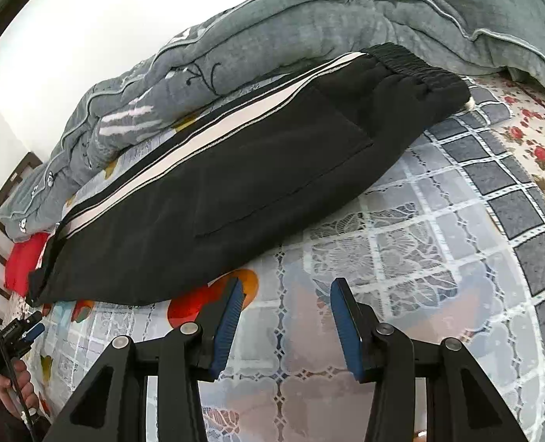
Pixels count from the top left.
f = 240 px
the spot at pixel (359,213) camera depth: 0.154 metres
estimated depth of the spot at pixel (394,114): 0.149 metres
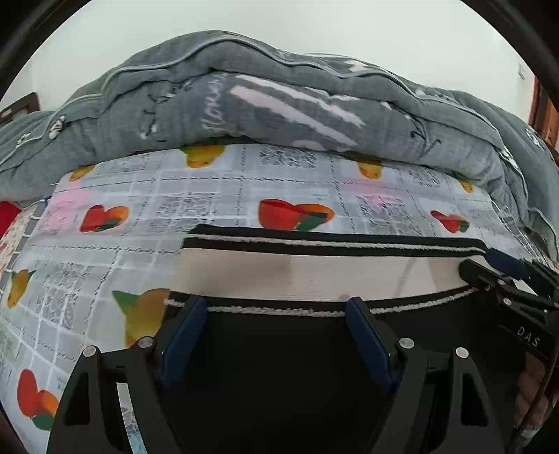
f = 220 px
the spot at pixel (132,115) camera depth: 0.253 metres
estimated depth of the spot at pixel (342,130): 0.248 metres
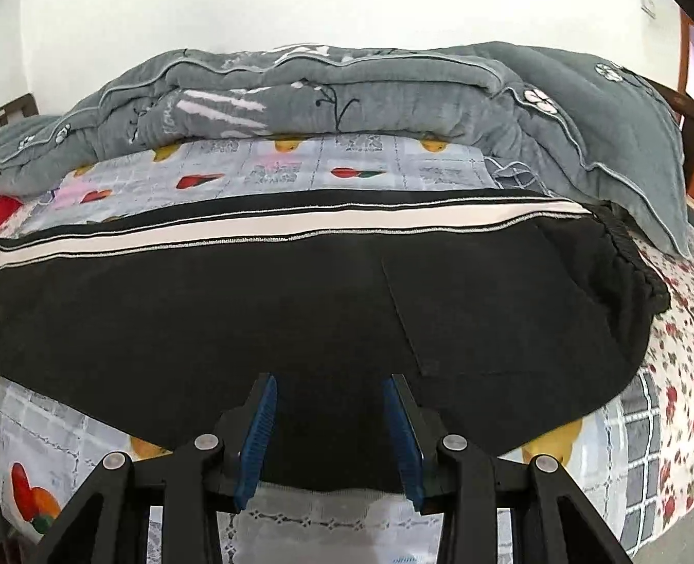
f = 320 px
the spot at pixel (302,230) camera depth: 0.296 metres
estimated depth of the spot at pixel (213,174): 0.456 metres
